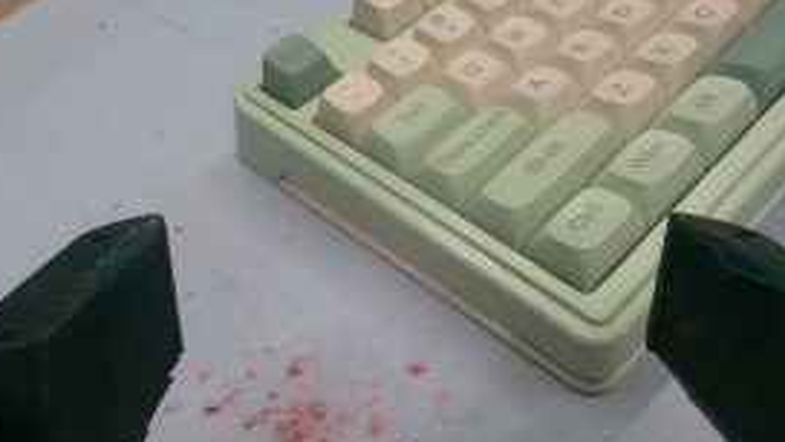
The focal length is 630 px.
**how long is the thing, the Ctrl key at column 590, row 235
I need it in centimeters.**
2.3 centimetres.

**What's the Ctrl key at column 590, row 235's width, in centimeters?**
1.6 centimetres.

**Quick one: depth of the Ctrl key at column 590, row 235, in centimeters?**
13.5 centimetres.

